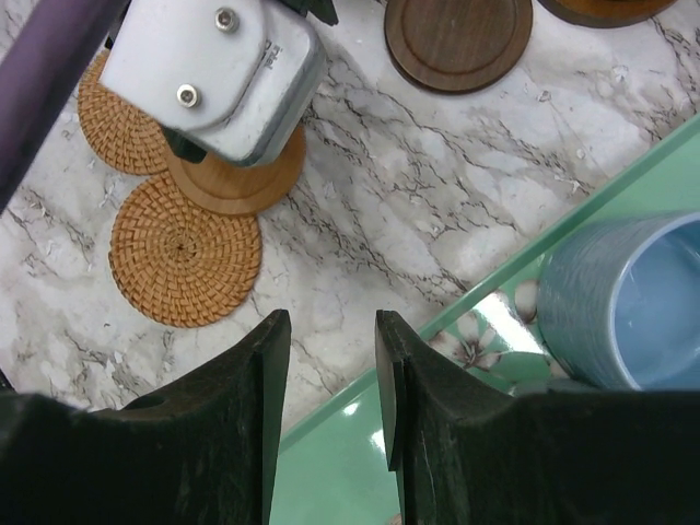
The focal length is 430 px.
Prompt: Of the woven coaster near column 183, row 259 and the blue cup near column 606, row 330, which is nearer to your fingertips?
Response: blue cup

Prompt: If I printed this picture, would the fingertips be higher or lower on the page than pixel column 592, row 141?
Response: lower

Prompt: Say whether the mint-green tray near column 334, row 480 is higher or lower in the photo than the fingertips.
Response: lower

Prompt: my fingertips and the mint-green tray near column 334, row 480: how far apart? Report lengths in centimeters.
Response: 18.0

